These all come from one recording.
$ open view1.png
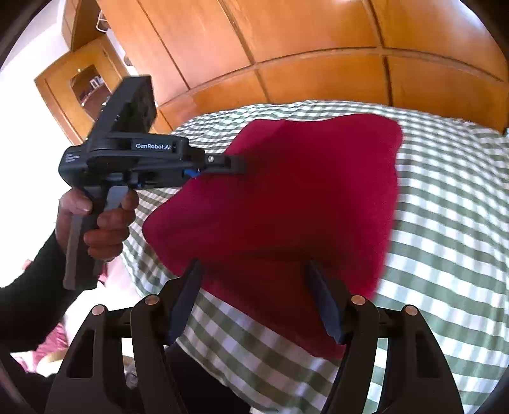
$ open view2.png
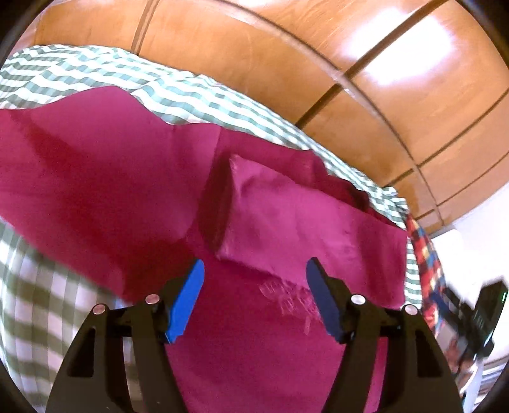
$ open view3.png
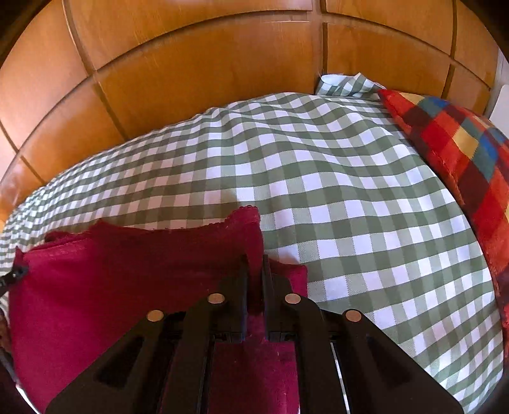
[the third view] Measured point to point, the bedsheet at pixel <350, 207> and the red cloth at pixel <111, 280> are 21.0 cm apart.
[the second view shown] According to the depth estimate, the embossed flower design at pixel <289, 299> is 15.1 cm from the camera.
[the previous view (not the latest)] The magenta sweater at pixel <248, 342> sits 11.7 cm from the camera.
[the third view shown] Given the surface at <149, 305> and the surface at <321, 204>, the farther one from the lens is the surface at <321, 204>.
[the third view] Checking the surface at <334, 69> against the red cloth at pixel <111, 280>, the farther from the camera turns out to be the surface at <334, 69>.
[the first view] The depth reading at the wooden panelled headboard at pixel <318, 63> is 39.8 cm.
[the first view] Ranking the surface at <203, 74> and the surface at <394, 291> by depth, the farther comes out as the surface at <203, 74>.
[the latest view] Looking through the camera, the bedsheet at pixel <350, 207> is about 15.2 cm away.
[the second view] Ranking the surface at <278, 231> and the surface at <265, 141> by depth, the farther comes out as the surface at <265, 141>.
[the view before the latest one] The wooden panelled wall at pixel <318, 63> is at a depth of 22.2 cm.
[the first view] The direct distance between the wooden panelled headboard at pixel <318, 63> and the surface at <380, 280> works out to 53.3 cm.
